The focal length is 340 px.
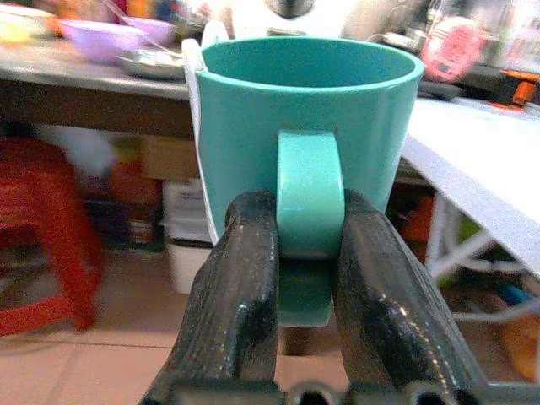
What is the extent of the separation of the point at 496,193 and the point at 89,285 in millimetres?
998

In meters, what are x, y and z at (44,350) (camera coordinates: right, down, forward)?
(-0.602, 0.406, 0.908)

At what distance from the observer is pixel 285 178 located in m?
0.077

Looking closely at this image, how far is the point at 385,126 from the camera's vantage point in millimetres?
90

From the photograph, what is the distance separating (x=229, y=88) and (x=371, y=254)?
0.052 metres

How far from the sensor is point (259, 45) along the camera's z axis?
13.8 centimetres

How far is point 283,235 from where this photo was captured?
75mm

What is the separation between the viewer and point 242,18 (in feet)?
3.055

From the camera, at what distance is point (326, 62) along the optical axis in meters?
0.143

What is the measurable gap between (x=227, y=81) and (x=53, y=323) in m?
1.158

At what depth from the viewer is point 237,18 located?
0.931 metres

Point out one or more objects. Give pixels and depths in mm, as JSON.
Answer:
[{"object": "teal mug", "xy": [304, 126], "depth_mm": 84}]

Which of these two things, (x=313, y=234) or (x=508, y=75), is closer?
(x=313, y=234)

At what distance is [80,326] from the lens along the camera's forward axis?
0.959 metres

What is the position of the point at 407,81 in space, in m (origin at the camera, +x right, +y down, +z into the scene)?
(0.036, -0.031, 0.090)

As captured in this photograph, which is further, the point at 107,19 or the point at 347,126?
the point at 107,19

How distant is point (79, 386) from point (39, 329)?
239 mm
